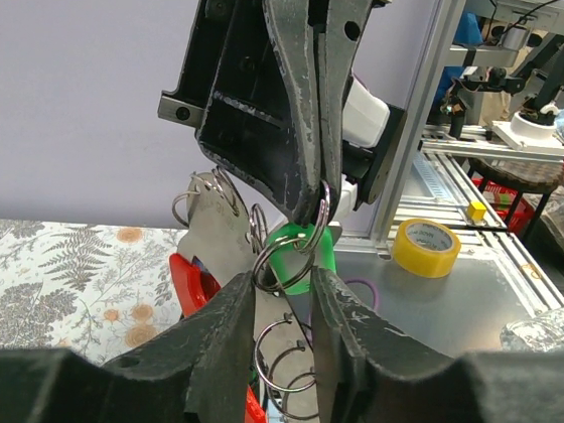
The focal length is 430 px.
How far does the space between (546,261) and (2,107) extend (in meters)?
2.415

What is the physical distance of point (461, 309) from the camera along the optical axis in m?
0.655

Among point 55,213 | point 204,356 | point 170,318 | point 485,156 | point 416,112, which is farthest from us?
point 485,156

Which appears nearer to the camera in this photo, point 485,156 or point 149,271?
point 149,271

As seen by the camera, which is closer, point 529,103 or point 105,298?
point 105,298

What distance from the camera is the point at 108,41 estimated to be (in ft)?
1.928

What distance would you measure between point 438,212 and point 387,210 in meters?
0.198

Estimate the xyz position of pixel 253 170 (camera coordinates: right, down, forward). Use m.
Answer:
(-0.011, -0.015, 0.165)

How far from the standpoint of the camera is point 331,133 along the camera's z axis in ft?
0.463

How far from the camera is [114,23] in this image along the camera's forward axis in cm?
57.7

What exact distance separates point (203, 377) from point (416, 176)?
999 mm

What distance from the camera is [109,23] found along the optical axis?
22.65 inches

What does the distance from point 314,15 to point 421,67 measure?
493 mm

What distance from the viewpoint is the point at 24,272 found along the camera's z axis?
24.14 inches

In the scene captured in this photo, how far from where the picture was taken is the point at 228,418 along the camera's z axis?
0.083m

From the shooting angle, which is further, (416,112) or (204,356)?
(416,112)

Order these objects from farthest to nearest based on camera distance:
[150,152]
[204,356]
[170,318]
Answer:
[150,152]
[170,318]
[204,356]

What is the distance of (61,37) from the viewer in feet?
1.910

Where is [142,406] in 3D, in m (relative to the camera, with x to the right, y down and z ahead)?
(-0.015, 0.020, 0.045)

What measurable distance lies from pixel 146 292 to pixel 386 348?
581 millimetres

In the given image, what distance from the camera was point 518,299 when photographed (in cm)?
69.1

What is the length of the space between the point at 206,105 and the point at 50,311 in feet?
1.641

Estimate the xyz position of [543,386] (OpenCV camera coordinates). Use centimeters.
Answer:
(1.9, 1.3, 3.1)
